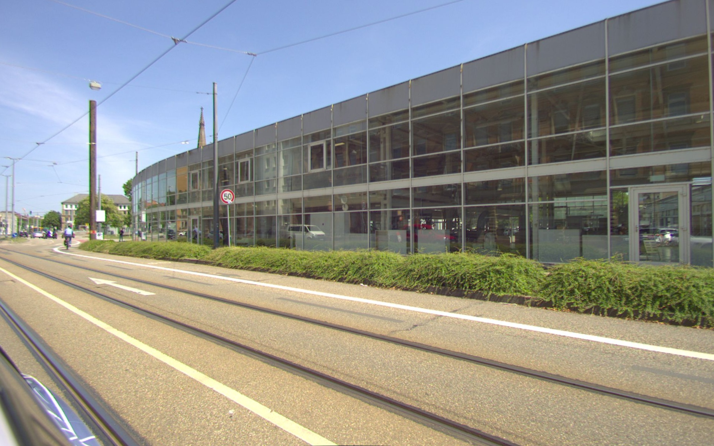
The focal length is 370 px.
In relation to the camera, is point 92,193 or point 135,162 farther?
point 135,162

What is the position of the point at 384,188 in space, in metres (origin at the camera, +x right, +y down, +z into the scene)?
(1.37, -1.36, 15.49)

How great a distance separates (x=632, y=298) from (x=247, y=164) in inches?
957

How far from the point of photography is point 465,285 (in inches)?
316

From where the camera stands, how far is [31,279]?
453 inches

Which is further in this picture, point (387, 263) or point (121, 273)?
point (121, 273)

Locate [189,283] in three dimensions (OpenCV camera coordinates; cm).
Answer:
(-448, 165, 1022)

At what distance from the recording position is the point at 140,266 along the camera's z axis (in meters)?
15.7

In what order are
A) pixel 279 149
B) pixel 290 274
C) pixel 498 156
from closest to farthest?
1. pixel 290 274
2. pixel 279 149
3. pixel 498 156

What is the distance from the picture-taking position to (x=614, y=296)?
6.25 metres

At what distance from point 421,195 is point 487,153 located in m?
8.98

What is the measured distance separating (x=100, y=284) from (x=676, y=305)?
12.8m

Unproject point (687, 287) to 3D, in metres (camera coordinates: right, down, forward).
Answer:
(5.23, 1.00, 5.78)

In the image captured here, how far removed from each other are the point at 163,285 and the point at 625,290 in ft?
33.7

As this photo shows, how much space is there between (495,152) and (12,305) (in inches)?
985

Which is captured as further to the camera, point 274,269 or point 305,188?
point 305,188

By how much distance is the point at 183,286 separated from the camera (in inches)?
383

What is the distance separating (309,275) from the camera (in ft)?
36.4

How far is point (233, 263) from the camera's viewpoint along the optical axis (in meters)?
14.0

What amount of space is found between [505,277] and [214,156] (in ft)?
68.9

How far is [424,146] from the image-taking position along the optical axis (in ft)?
65.0

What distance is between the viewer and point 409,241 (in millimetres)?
15650

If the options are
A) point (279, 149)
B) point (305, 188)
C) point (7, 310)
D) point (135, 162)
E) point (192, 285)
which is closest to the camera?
point (7, 310)
